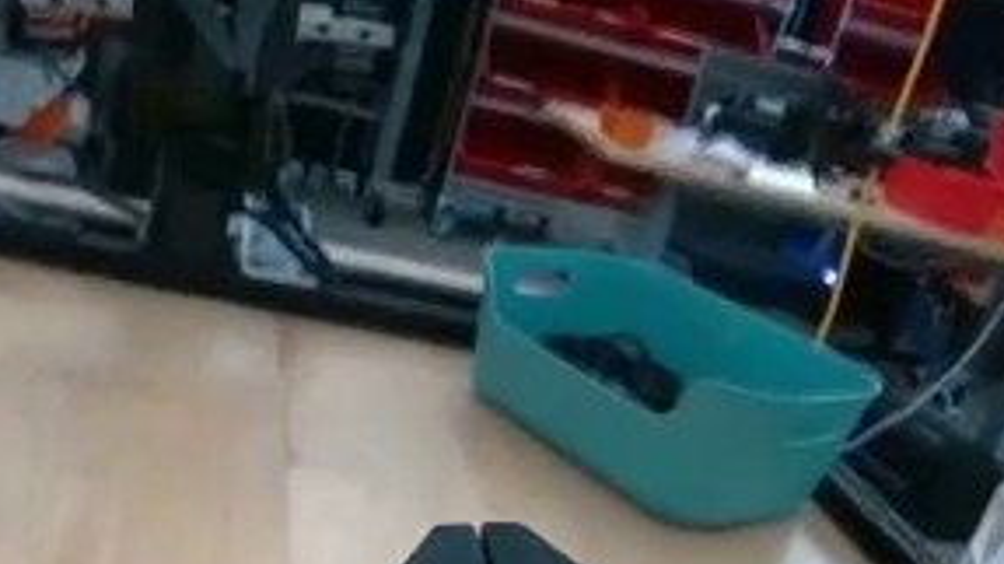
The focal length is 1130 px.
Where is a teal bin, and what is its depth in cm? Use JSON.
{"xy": [718, 467], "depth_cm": 52.4}
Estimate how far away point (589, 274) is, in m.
0.683
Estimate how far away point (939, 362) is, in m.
3.691
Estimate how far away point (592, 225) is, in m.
4.541
